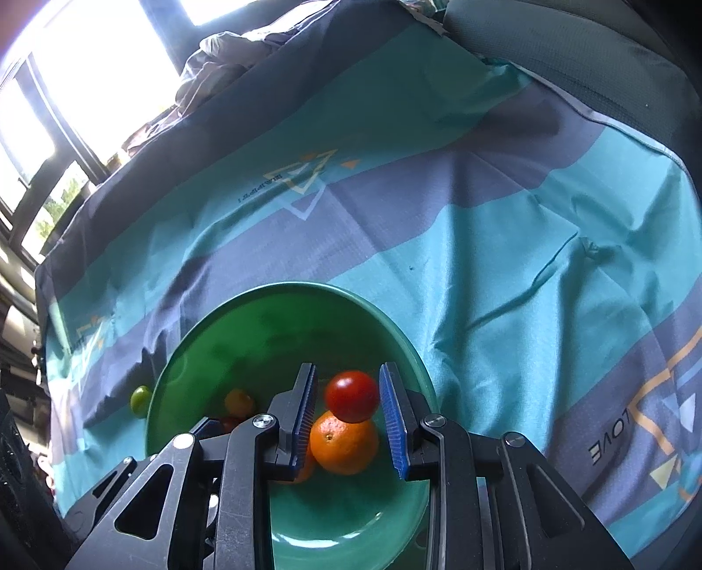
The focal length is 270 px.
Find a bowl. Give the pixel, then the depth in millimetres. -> (197, 350), 192 millimetres
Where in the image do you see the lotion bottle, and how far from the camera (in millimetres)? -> I don't see the lotion bottle anywhere in the frame.
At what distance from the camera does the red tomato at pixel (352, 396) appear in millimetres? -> ~109 millimetres.
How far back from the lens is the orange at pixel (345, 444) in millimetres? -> ~143 millimetres.
